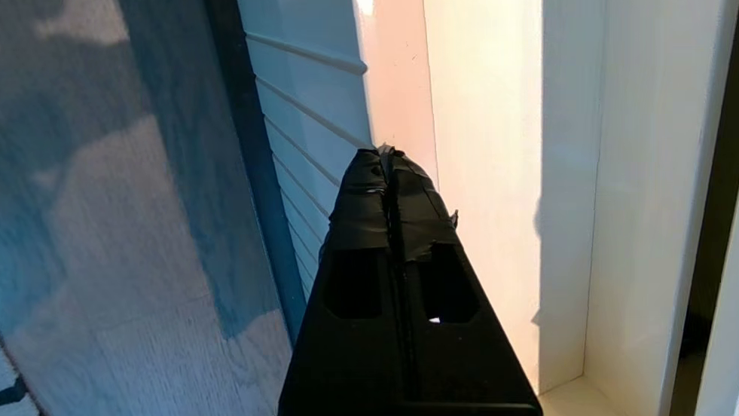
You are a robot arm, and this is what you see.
Prompt: Point <670, 38> or point <164, 282>, which one's closer?
Response: point <670, 38>

Prompt: How much farther away does point <4, 363> sit than point <597, 176> in meters? Roughly is fine.
Response: ~0.16 meters

Prompt: depth check: point <225, 121> beyond point <531, 240>?
Response: yep

Prompt: Can you tell how far point <13, 204> is from the camera in meters? Roughly is fine.
Response: ~0.44 meters

